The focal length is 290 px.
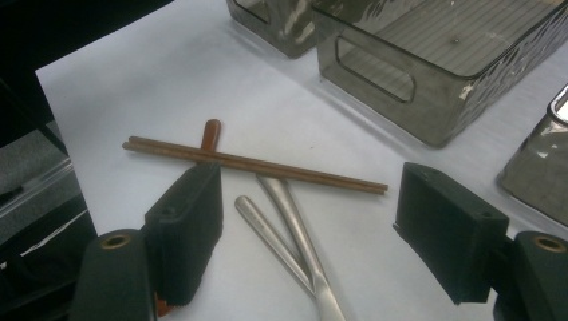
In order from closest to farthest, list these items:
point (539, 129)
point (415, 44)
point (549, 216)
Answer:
point (539, 129) → point (549, 216) → point (415, 44)

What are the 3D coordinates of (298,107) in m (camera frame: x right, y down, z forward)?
(0.015, -0.055, 0.295)

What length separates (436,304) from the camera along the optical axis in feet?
0.590

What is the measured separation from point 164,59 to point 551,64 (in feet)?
1.398

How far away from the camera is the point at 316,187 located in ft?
0.788

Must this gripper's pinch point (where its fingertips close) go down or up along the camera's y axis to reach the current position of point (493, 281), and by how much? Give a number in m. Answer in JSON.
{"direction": "down", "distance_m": 0.020}

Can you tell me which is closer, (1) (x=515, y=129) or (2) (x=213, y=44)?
(1) (x=515, y=129)

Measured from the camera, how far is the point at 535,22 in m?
0.300

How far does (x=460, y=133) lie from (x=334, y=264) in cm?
15.4

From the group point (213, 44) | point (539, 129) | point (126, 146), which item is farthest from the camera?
point (213, 44)

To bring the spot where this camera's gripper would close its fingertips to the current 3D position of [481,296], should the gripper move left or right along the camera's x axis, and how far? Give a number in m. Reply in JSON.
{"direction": "right", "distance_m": 0.040}

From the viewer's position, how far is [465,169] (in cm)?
22.6

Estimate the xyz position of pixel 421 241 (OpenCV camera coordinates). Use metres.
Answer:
(0.042, 0.024, 0.087)

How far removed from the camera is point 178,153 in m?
0.272

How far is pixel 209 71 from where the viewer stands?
354mm

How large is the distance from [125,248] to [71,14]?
1.039 metres

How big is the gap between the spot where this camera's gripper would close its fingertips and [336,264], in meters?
0.115

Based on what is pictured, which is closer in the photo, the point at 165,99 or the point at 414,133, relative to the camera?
the point at 414,133

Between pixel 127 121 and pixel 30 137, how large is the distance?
5.191ft

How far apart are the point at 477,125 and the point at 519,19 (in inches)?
6.27

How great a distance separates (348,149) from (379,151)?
2.6 cm

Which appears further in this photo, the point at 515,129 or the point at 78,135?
the point at 78,135

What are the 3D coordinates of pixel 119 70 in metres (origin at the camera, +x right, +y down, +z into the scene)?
(-0.221, -0.125, 0.392)

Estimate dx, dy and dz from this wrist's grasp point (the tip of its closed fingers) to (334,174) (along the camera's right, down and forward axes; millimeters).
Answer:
(32, 2, 122)

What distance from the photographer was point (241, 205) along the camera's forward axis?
241 millimetres

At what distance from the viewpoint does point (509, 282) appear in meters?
0.063

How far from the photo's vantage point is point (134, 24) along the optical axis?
45.6 centimetres
